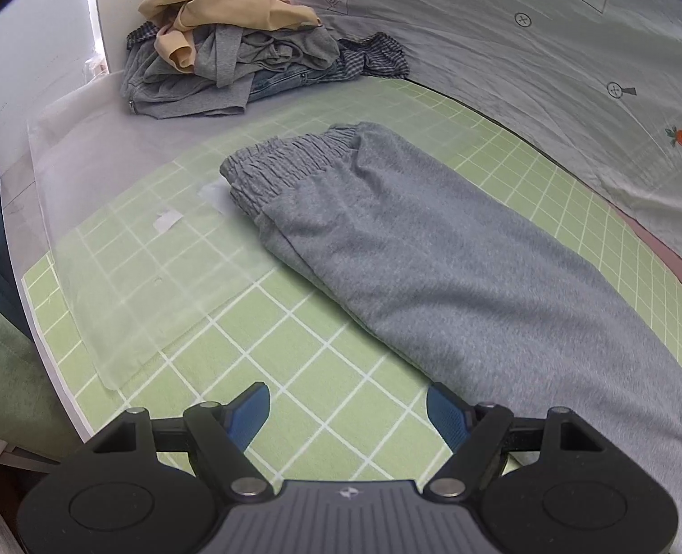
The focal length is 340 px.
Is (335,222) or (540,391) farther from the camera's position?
(335,222)

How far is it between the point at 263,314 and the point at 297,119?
295mm

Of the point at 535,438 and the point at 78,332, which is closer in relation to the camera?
the point at 535,438

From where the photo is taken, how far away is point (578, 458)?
5.6 cm

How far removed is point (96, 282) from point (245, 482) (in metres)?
0.284

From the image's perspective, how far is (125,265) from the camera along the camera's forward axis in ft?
0.867

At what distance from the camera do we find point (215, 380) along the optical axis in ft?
0.721

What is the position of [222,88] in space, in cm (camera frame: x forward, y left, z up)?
(41.2, 16.9, 27.5)

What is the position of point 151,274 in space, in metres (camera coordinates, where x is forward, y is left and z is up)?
(0.262, 0.164, 0.005)

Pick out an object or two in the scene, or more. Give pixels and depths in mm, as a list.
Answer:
- translucent sheet (137,261): 268 mm
- green grid mat (304,378): 228 mm
- grey printed sheet (551,72): 402 mm

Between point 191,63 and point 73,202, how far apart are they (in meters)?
0.242

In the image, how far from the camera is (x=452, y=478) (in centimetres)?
5.9

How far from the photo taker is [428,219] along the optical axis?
0.301m

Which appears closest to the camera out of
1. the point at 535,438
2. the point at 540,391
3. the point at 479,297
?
the point at 535,438

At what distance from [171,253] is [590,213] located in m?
0.548

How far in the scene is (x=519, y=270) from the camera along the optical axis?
0.949 feet

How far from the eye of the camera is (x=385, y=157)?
35.3 centimetres

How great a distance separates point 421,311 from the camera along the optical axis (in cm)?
24.4
